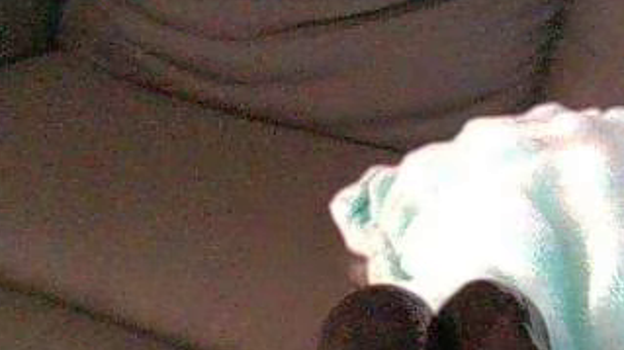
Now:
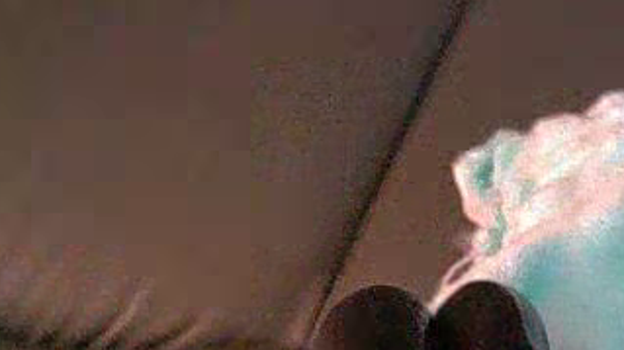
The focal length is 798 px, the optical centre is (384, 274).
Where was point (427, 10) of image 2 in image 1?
hidden
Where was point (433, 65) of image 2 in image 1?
hidden
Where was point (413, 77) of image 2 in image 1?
hidden
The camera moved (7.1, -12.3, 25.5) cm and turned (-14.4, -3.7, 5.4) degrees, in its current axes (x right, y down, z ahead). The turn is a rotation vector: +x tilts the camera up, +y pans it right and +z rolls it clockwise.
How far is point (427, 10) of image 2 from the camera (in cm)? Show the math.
In image 1: hidden, so can't triangulate
Estimated depth ≈ 45.1 cm
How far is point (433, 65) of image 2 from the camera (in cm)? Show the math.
In image 1: hidden, so can't triangulate
Estimated depth ≈ 43.5 cm
